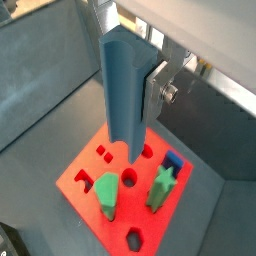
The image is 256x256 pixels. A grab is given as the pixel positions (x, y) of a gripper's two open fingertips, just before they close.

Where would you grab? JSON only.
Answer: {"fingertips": [[90, 201], [125, 190]]}

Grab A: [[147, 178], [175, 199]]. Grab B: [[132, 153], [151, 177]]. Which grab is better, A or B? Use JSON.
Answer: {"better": "A", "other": "finger_hits_object"}

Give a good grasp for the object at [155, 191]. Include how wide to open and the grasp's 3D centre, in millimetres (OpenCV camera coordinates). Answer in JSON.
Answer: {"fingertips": [[148, 173], [175, 199]], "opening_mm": 57, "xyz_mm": [66, 78, 281]}

